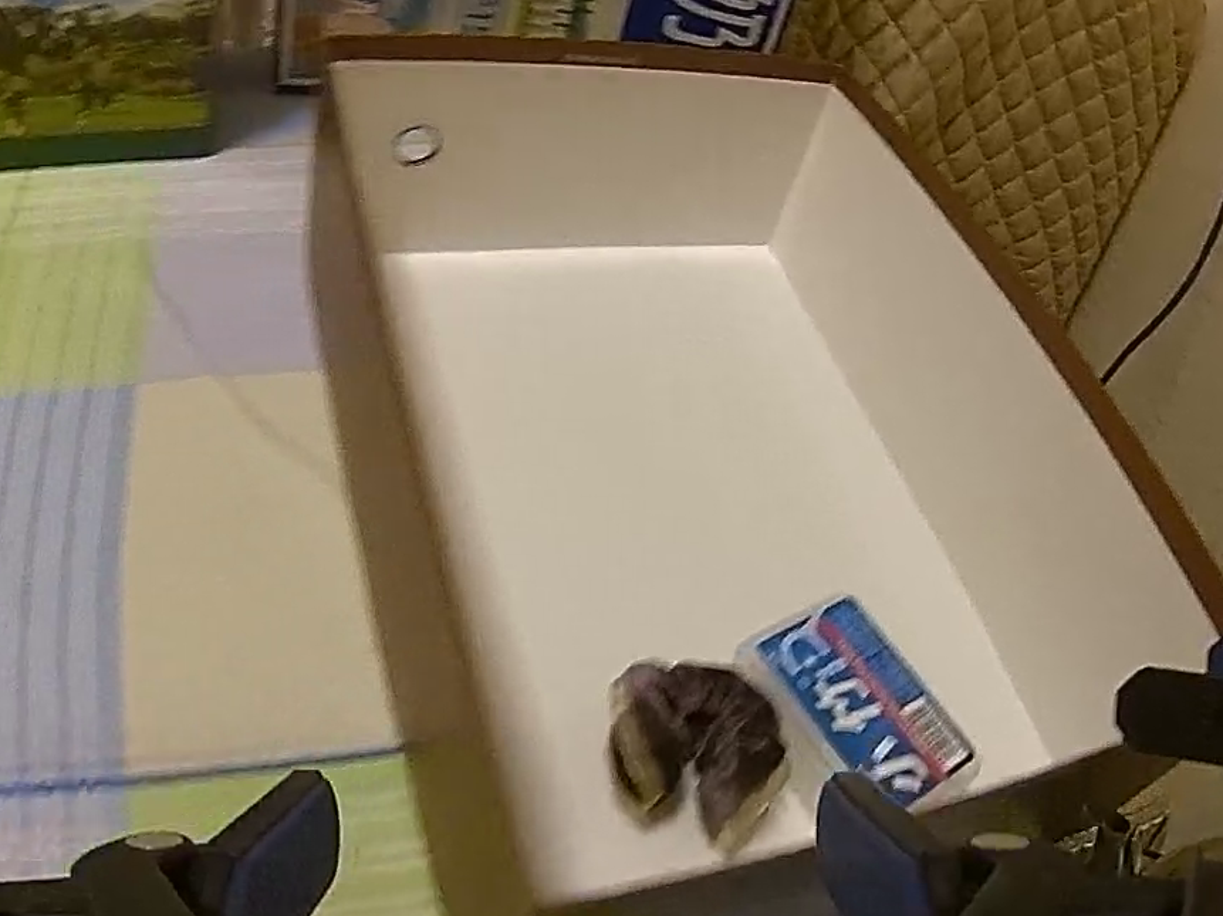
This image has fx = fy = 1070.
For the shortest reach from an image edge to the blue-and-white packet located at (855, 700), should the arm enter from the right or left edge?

Right.

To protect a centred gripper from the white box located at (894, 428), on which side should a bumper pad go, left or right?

Right.

